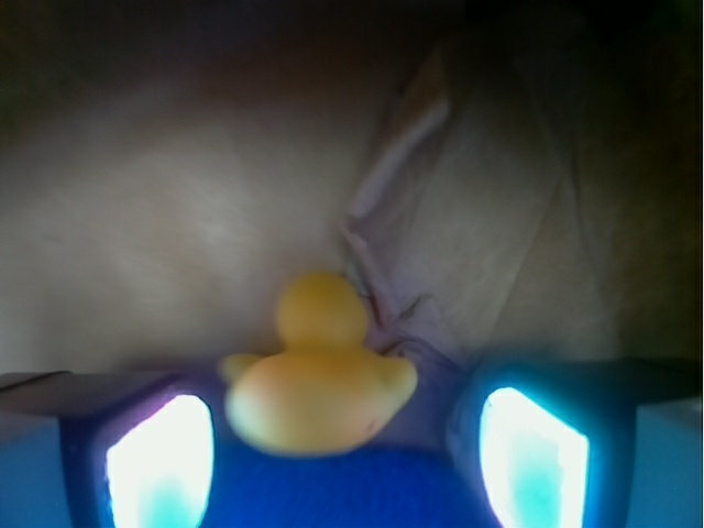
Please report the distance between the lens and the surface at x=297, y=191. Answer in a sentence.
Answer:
Looking through the camera, the surface at x=297, y=191 is about 82mm away.
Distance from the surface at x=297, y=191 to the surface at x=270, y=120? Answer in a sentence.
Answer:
In the real scene, the surface at x=270, y=120 and the surface at x=297, y=191 are separated by 18mm, point to point.
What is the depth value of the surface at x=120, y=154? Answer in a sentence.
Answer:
From where the picture was taken, the surface at x=120, y=154 is about 86mm away.
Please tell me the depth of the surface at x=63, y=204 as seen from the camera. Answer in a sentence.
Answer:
The estimated depth of the surface at x=63, y=204 from the camera is 87mm.
